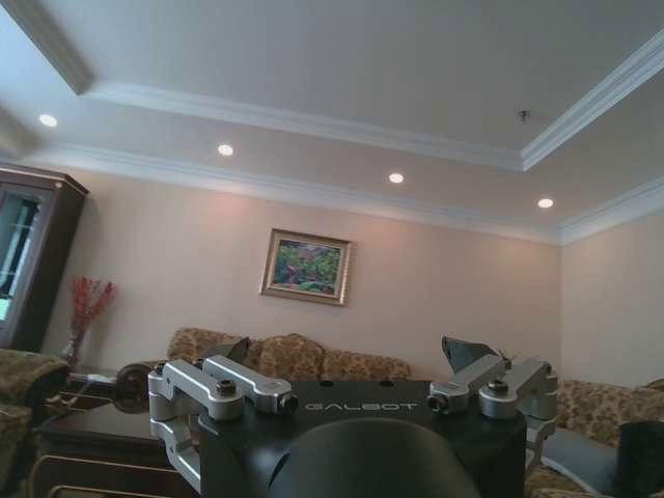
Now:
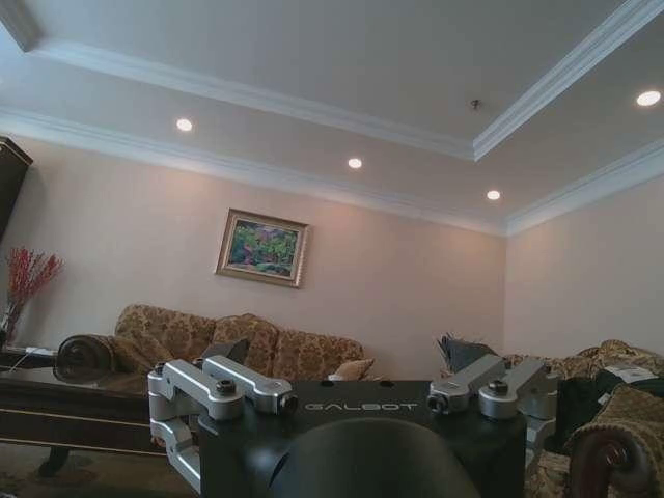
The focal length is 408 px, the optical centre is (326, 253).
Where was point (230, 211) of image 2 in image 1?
[273, 231]
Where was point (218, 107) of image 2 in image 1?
[257, 133]
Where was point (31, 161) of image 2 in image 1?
[87, 192]
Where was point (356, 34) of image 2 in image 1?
[392, 56]
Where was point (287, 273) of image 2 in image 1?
[331, 291]
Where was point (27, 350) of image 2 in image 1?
[89, 377]
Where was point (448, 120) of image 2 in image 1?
[494, 132]
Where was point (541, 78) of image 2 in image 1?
[596, 85]
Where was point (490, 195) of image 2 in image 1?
[541, 203]
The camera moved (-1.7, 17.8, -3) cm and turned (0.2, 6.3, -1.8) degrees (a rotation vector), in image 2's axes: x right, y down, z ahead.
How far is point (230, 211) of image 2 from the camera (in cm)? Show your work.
In image 1: (273, 231)
Lens distortion: small
Corrected for the turn = (273, 231) rotated by (-0.2, -6.3, 1.8) degrees = (227, 230)
Shift in y = 230 - 211 = 19 px
Pixels from centre = 230 - 253 = -23 px
Depth = (focal length * move down - pixels from centre * move ahead) / shift = (408 * 17.8 - (-23) * (-3)) / 19 = (7262.4 - 69) / 19 = 7193.4 / 19 = 378.6 cm
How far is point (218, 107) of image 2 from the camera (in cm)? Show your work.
In image 1: (257, 133)
Lens distortion: small
Corrected for the turn = (257, 133) rotated by (-0.2, -6.3, 1.8) degrees = (214, 129)
Shift in y = 129 - 107 = 22 px
Pixels from centre = 129 - 253 = -124 px
Depth = (focal length * move down - pixels from centre * move ahead) / shift = (408 * 17.8 - (-124) * (-3)) / 22 = (7262.4 - 372) / 22 = 6890.4 / 22 = 313.2 cm
